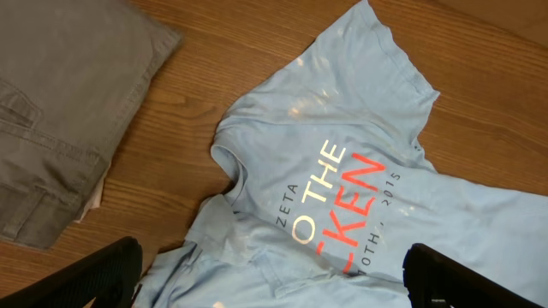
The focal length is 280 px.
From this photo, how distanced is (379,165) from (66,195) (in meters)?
0.37

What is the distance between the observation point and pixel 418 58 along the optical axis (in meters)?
0.41

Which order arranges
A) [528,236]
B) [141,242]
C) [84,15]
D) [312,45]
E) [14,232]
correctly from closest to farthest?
[14,232], [84,15], [141,242], [312,45], [528,236]

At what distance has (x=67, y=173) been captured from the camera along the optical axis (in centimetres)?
25.7

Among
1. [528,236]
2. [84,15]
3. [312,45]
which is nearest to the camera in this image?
[84,15]

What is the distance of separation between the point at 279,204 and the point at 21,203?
0.861ft

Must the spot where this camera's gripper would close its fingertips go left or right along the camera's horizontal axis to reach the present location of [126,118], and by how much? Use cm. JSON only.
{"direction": "left", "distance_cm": 14.6}

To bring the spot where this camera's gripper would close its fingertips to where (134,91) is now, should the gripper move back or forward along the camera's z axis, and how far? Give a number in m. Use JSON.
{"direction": "forward", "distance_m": 0.176}

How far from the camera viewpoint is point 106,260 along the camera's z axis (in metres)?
0.08

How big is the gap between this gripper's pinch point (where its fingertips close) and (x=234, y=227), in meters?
0.26

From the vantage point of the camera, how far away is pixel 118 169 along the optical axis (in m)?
0.33

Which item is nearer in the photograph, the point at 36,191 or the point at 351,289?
the point at 36,191

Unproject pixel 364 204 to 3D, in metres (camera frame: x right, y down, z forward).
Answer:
(0.127, 0.070, 0.395)

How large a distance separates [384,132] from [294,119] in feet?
0.44

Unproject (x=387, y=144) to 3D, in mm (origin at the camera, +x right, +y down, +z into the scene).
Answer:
(162, -15, 400)

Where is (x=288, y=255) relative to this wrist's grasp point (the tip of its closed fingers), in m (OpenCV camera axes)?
(0.017, 0.097, 0.265)

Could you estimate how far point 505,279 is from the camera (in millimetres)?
447

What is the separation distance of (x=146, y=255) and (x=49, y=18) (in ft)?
0.89

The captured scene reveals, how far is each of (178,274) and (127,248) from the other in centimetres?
28.9

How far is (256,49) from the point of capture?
36.5 cm

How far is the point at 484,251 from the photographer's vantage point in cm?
43.6

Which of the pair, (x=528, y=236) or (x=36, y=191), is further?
(x=528, y=236)

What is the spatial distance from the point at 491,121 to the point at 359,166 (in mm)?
240

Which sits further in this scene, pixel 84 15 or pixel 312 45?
pixel 312 45

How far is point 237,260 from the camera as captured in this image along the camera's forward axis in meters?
0.35

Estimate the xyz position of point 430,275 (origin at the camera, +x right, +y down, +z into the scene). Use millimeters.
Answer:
(45, 35, 81)

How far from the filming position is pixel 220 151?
354 millimetres
